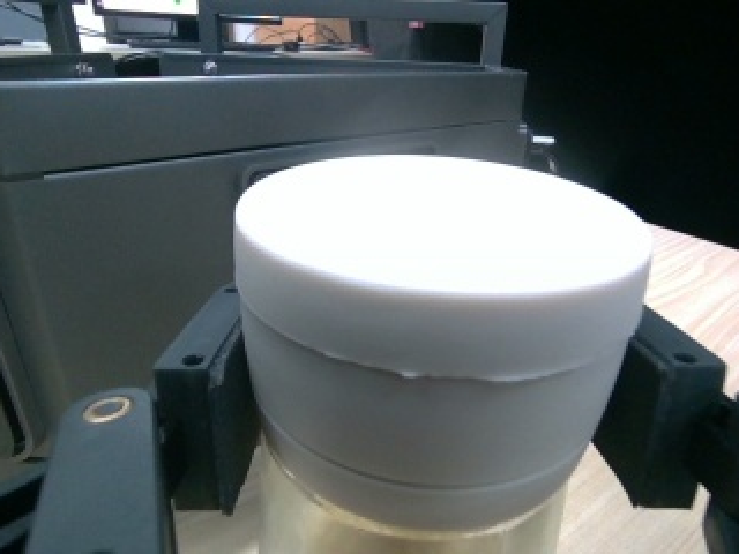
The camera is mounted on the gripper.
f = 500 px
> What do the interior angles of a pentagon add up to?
540 degrees
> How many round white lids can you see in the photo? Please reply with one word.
One
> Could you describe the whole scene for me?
A black gripper is holding a container with a round white lid above a light wood-grain surface. Behind it is a large dark grey metal case or machine, with a dark area to the right. Some cables and part of a bright screen can be seen at the top left.
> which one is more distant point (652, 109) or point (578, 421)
point (652, 109)
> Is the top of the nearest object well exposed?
No, it is so bright that it looks washed out with almost no surface detail.
